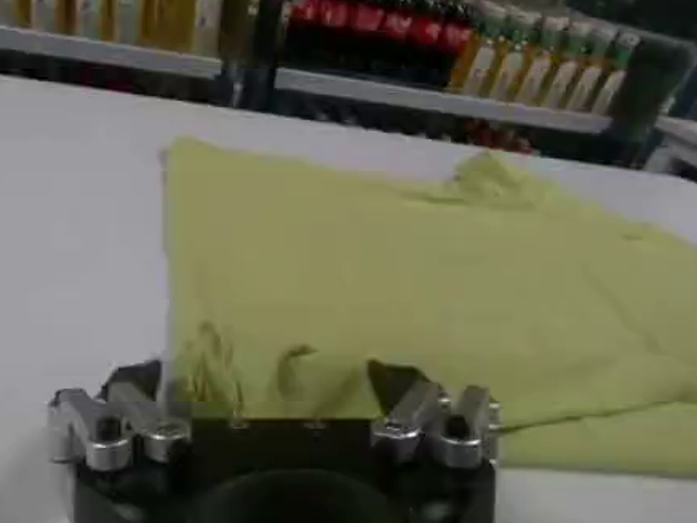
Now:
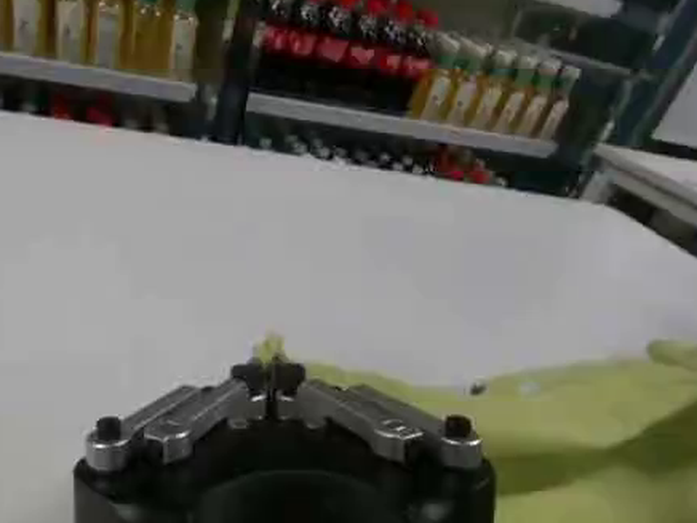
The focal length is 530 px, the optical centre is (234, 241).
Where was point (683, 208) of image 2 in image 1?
out of view
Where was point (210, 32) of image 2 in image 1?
[235, 6]
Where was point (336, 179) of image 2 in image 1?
[378, 148]
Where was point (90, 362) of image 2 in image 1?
[96, 346]
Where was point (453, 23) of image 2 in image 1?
out of view
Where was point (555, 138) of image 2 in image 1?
[609, 113]
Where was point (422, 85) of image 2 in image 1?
[464, 57]
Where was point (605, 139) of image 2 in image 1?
[666, 113]
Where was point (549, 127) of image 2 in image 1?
[602, 101]
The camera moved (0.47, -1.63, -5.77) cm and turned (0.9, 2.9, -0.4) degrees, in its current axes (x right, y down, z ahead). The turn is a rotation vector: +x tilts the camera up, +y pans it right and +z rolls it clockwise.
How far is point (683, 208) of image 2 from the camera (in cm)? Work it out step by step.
Same point in image 1: out of view, so can't triangulate
Depth ≈ 110.4 cm
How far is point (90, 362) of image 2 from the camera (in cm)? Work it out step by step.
Same point in image 1: (96, 346)
Lens distortion: small
Corrected for the turn = (96, 346) rotated by (-0.9, -2.9, 0.4) degrees = (66, 355)
Disparity in x = 66 − 90 = -24 px
Pixels from centre = 66 − 234 = -168 px
Depth = (focal length × move right − pixels from centre × move ahead) ÷ disparity = (530 × 0.47 − (-168) × (-5.77)) ÷ (-24) = (249.1 − 969.36) ÷ (-24) = -720.26 ÷ (-24) = 30.0 cm
